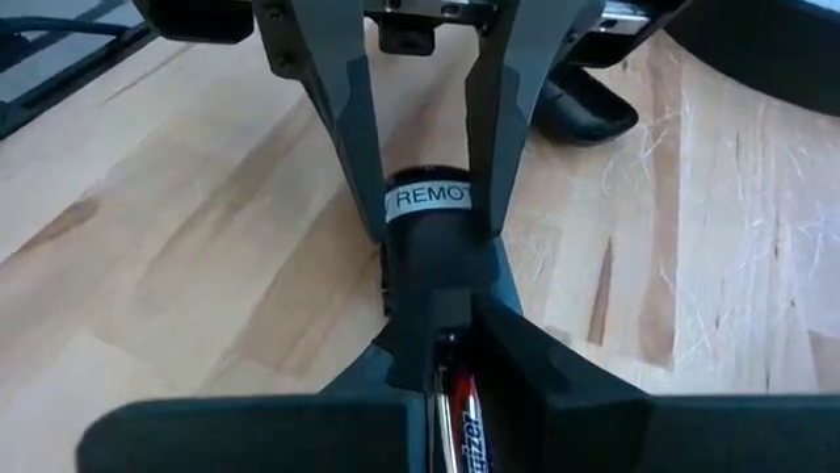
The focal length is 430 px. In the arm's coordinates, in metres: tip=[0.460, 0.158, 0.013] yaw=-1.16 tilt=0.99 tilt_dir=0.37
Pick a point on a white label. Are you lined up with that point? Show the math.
White label: at (433, 195)
Going straight down, the gripper lands at: (448, 352)
Offset right in the picture ≈ -0.006 m
Offset up in the picture ≈ 0.045 m
Picture right, in the arm's axes = (cos(yaw), sin(yaw)) = (cos(-1.16), sin(-1.16)) = (0.399, -0.917)
Picture up, in the arm's axes = (-sin(yaw), cos(yaw)) = (0.917, 0.399)
Move = offset right * picture right + offset up * picture up = -0.006 * (0.399, -0.917) + 0.045 * (0.917, 0.399) = (0.039, 0.023) m
Goal = tip + move = (0.460, 0.158) + (0.039, 0.023) = (0.499, 0.181) m
Distance to move = sqrt(0.039^2 + 0.023^2) = 0.045 m
Lined up (within 0.02 m)? 0.045 >= 0.02, so no
